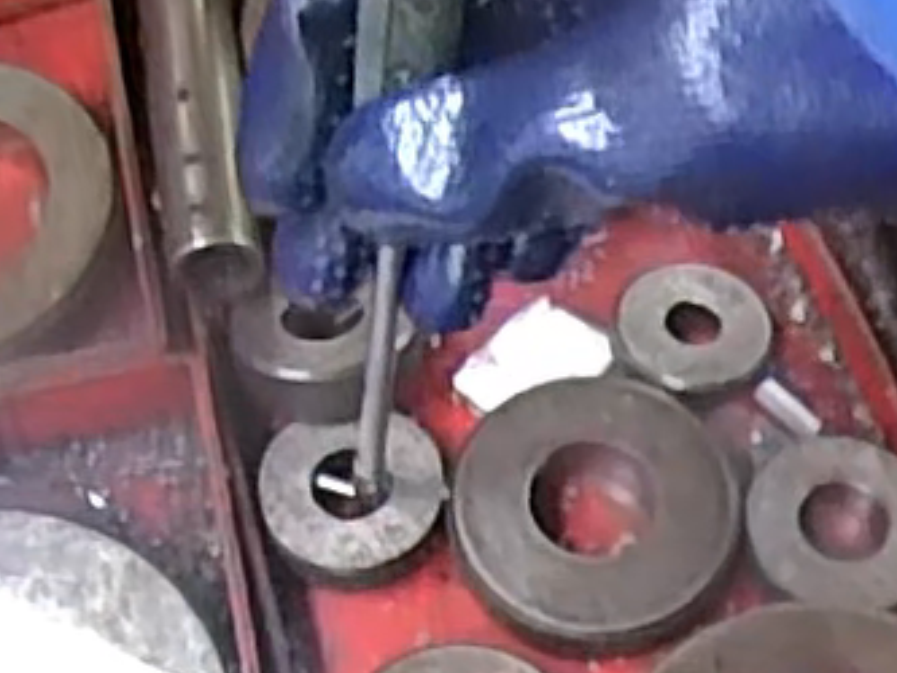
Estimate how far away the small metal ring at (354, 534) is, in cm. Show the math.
Endpoints: (256, 497), (447, 497)
Real size ≈ 4.2 cm
Apparent size = 447 - 256 = 191 px
Focal length ≈ 1650 px
Depth = focal length * real size / apparent size = 1650 * 4.2 / 191 = 36.3 cm
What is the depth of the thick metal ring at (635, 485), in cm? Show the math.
Endpoints: (448, 513), (742, 513)
Real size ≈ 6.4 cm
Apparent size = 742 - 448 = 294 px
Depth = focal length * real size / apparent size = 1650 * 6.4 / 294 = 35.9 cm
